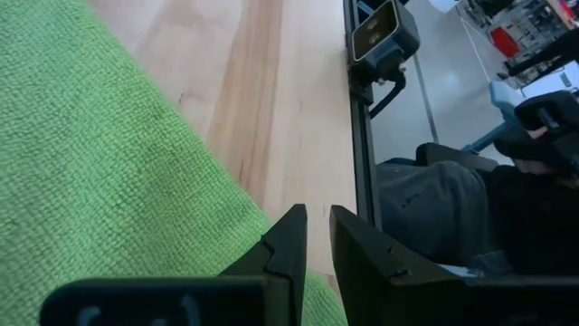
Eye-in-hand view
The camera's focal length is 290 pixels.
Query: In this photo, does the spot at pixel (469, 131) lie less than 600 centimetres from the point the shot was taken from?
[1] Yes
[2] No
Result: 1
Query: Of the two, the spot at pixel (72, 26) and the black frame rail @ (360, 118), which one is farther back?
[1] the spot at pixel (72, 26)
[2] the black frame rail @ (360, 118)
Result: 2
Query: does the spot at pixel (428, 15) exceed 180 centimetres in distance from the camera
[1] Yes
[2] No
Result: 1
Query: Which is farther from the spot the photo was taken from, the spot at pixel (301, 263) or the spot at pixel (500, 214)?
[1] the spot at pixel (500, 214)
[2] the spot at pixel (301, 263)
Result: 1
